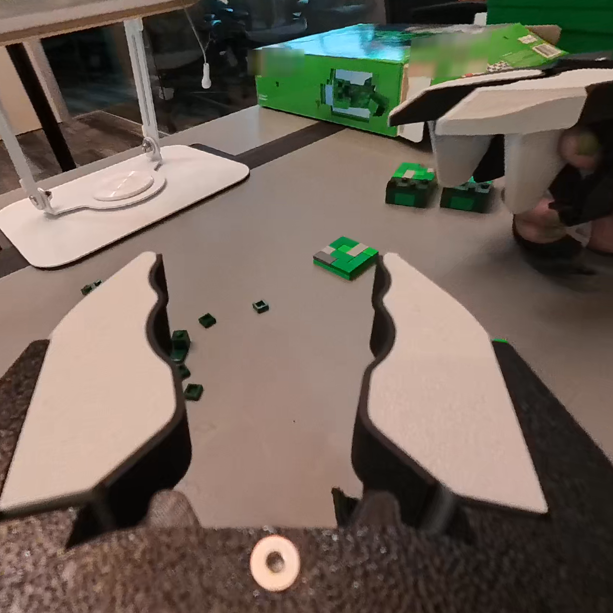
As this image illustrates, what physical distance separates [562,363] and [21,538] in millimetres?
225

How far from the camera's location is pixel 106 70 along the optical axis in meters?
3.588

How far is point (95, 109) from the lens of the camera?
3.351 m

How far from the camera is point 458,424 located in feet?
0.248

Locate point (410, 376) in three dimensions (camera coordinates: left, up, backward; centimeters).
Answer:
(-2.0, -1.4, -8.4)

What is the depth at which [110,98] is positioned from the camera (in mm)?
3464

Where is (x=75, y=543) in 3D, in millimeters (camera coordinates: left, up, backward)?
(32, -33, -56)

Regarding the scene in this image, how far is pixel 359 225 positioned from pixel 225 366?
0.536ft

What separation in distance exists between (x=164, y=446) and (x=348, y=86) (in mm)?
481

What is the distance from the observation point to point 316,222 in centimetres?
32.7

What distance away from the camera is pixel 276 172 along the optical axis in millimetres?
410

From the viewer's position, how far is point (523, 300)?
245mm

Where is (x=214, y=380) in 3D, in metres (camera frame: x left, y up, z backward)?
(0.050, -0.039, -0.212)

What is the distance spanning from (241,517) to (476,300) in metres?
0.174

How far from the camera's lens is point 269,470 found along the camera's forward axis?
0.175 m

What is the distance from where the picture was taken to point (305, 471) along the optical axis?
0.572 ft

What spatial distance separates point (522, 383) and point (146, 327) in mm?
80
